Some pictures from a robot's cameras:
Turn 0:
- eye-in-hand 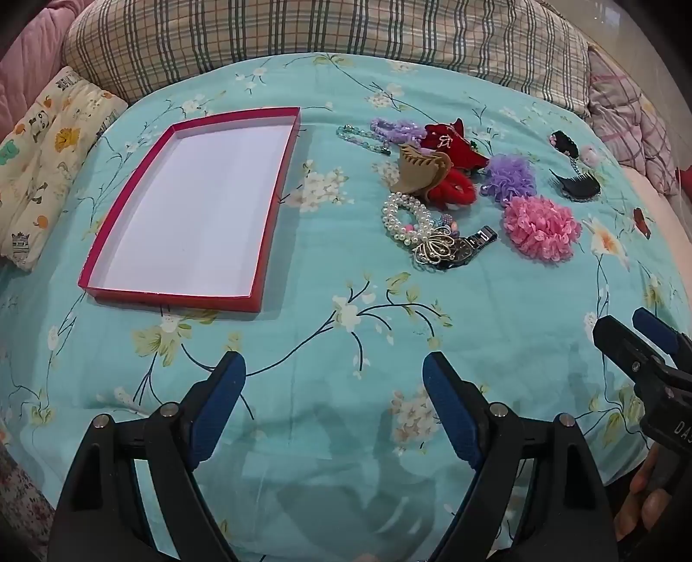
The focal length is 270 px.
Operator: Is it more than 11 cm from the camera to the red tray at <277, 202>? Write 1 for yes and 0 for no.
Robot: 1
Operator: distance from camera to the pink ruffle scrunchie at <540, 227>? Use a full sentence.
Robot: The pink ruffle scrunchie at <540, 227> sits 19.7 cm from the camera.
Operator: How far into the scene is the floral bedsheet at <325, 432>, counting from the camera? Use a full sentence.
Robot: From the viewpoint of this photo, the floral bedsheet at <325, 432> is 15.7 cm away.
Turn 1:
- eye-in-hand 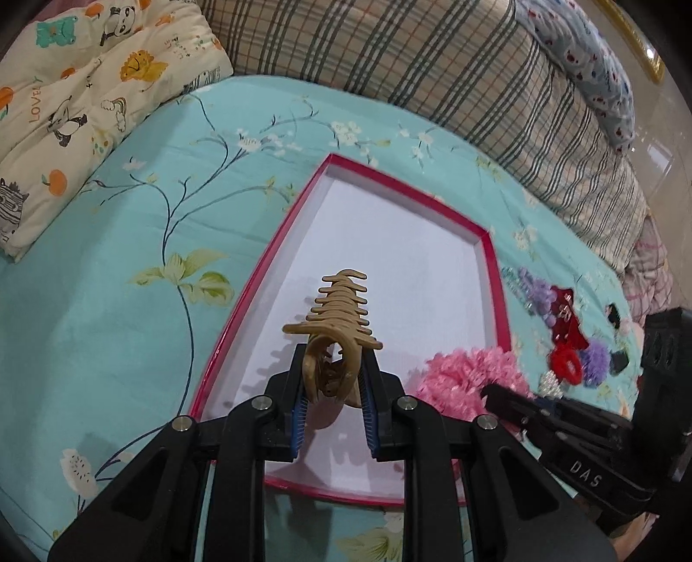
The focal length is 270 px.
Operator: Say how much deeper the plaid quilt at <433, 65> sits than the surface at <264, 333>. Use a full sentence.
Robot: The depth gap between the surface at <264, 333> and the farther plaid quilt at <433, 65> is 13.2 cm.
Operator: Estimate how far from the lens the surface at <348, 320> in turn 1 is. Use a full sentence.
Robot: The surface at <348, 320> in turn 1 has a depth from the camera of 11.8 cm.
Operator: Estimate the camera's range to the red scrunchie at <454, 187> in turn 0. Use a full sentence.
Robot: The depth of the red scrunchie at <454, 187> in turn 0 is 25.2 cm.
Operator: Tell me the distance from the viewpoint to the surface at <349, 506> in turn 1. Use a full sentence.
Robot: The depth of the surface at <349, 506> in turn 1 is 11.4 cm.
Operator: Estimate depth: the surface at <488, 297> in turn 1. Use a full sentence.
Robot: The camera sees the surface at <488, 297> in turn 1 at a depth of 24.3 cm.
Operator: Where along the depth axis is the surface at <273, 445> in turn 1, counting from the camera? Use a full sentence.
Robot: From where the picture was taken, the surface at <273, 445> in turn 1 is about 6.5 cm away.
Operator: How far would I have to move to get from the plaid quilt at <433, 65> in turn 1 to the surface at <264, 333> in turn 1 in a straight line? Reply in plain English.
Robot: Straight-line distance, the plaid quilt at <433, 65> in turn 1 to the surface at <264, 333> in turn 1: 45.0 cm.
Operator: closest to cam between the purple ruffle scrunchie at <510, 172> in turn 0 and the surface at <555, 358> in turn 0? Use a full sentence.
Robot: Between the surface at <555, 358> in turn 0 and the purple ruffle scrunchie at <510, 172> in turn 0, the nearer to the camera turns out to be the surface at <555, 358> in turn 0.
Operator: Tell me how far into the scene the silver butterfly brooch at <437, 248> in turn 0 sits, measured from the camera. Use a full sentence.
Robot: The picture puts the silver butterfly brooch at <437, 248> in turn 0 at a depth of 22.9 cm.
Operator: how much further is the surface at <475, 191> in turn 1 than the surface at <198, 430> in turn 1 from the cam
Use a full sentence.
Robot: Taking the surface at <198, 430> in turn 1 as the reference, the surface at <475, 191> in turn 1 is farther away by 27.6 cm.
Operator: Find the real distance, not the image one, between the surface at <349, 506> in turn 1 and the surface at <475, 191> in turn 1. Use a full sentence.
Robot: Measured in 3D, the distance from the surface at <349, 506> in turn 1 to the surface at <475, 191> in turn 1 is 40.7 cm.
